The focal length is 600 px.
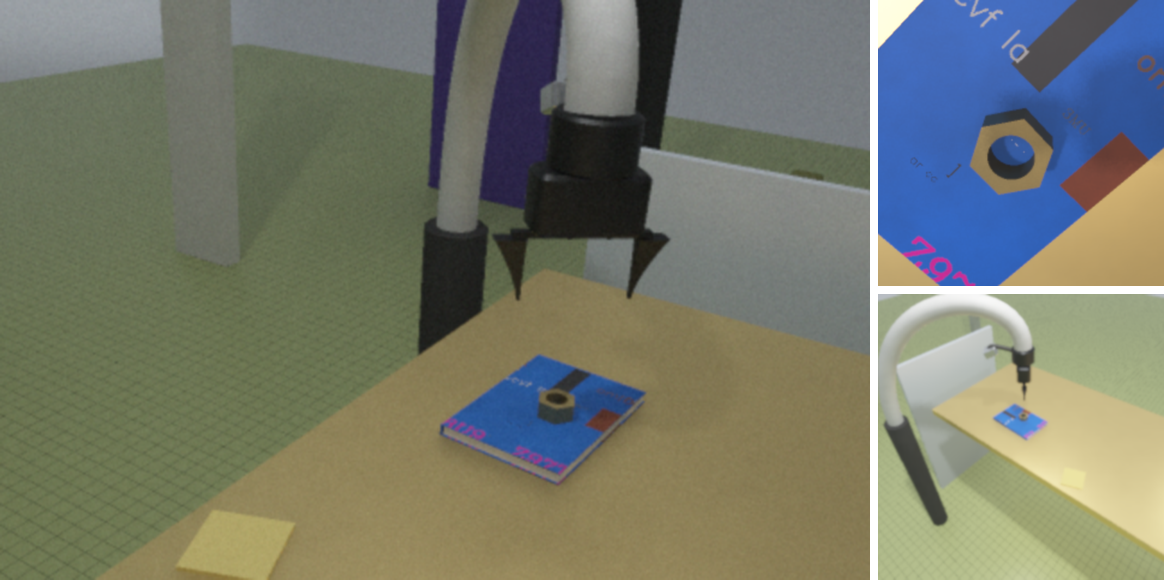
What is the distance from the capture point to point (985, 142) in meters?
0.256

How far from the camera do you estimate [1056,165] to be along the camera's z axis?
0.276 meters

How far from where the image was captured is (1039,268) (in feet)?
1.014

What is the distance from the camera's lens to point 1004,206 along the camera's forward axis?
28.5cm

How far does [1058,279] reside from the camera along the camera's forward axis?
31.1cm

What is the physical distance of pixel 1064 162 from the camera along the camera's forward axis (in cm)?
27.6
